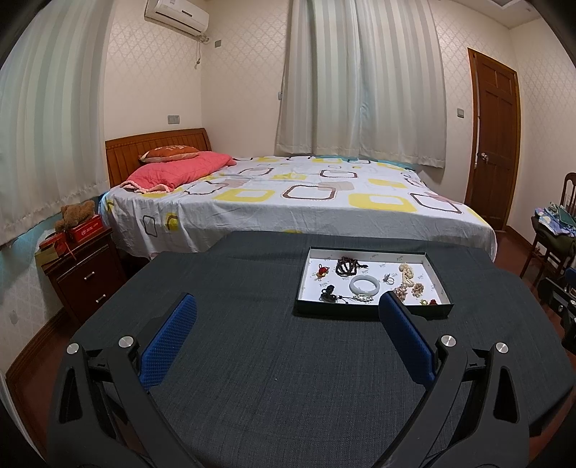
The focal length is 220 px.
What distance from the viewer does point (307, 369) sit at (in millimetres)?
297

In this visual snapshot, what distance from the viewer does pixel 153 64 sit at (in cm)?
122.2

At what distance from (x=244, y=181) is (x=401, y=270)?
93.9cm

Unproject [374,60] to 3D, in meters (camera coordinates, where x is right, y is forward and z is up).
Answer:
(0.779, 1.439, 1.548)

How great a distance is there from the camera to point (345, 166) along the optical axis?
161.6 cm

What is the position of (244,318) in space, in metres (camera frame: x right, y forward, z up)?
(-0.085, 0.401, -0.165)

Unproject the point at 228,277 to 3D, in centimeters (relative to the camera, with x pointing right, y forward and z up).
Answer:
(-14.7, 51.9, -10.9)

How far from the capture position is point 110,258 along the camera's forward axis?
0.890 m

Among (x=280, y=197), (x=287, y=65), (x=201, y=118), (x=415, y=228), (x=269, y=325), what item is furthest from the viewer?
(x=201, y=118)

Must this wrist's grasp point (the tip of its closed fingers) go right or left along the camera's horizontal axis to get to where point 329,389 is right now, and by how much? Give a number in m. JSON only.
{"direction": "right", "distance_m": 0.061}

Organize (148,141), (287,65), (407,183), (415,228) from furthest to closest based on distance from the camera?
(287,65) → (148,141) → (407,183) → (415,228)

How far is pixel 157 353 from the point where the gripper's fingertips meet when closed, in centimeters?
8.3

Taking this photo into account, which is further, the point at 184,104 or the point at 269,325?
the point at 184,104

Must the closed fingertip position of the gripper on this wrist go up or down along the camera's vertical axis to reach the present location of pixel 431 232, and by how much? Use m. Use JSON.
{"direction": "up", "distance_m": 0.034}

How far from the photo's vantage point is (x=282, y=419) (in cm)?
21.9

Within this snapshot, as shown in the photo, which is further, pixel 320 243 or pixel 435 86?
pixel 435 86

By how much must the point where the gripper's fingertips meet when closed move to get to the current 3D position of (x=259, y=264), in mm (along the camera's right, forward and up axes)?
(-75, 440, -49)

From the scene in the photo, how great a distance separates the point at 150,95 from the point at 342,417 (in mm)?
2188

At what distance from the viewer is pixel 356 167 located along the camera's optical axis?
1602mm

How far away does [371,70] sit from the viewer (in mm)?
1494

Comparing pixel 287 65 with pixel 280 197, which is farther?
pixel 287 65

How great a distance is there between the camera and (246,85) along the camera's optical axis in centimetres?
188.8

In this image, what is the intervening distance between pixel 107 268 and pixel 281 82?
2.107m

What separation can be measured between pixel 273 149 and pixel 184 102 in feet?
3.548

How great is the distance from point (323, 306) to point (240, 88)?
229.9 cm

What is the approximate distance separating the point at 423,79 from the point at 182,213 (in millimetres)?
2243

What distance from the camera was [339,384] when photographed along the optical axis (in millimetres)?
267
